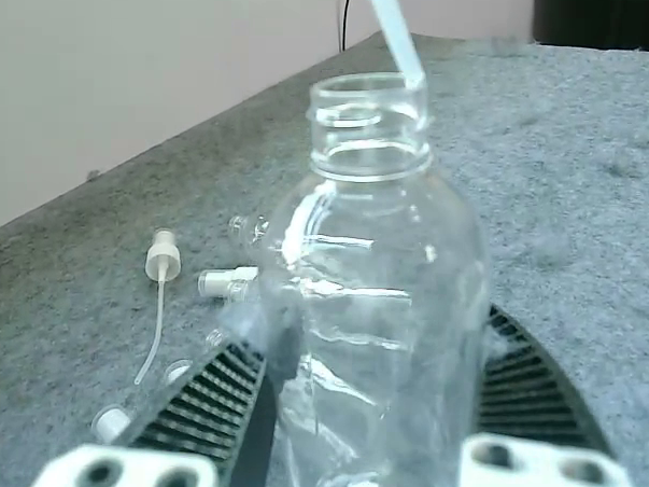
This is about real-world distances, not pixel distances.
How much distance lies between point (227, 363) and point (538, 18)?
122.3 cm

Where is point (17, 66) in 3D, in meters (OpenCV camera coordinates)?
(-0.253, -0.146, 0.398)

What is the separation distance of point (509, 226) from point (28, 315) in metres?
0.33

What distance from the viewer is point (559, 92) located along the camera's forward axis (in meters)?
0.48

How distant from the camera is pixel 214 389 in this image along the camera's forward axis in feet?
0.33

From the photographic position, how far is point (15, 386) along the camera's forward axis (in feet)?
0.91

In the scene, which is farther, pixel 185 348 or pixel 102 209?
pixel 102 209

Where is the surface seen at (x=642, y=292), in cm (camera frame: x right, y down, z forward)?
(17.2, 2.7, 26.6)

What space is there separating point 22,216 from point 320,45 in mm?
414

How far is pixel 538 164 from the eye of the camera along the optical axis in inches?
15.03

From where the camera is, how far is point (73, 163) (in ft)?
1.50

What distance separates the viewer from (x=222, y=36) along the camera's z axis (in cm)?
53.0

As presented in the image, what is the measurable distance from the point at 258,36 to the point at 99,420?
18.37 inches

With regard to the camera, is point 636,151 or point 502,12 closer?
point 636,151

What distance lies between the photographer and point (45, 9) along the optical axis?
1.309ft

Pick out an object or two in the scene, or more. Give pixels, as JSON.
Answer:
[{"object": "clear bottle", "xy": [372, 308]}]

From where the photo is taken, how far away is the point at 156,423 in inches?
3.55

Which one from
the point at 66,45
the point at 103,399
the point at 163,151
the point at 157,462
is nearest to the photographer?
the point at 157,462
